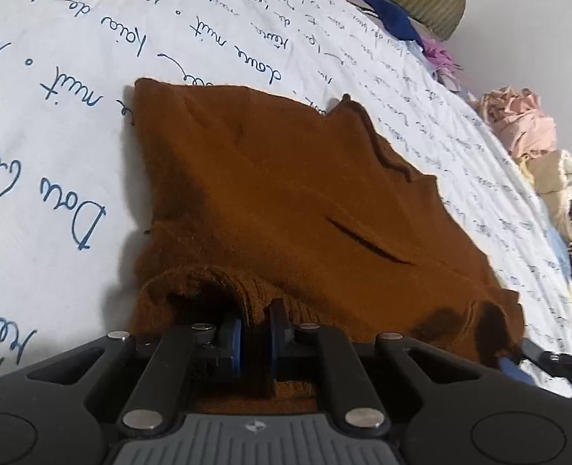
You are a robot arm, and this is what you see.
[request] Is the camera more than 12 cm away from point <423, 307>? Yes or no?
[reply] yes
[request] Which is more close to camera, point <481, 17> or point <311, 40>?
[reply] I'd say point <311, 40>.
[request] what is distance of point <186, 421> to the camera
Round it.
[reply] I'd estimate 6 cm.
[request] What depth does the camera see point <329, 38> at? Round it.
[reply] Looks like 46 cm.
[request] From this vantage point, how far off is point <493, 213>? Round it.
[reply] That's 56 cm.
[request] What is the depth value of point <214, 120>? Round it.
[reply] I'd say 23 cm.
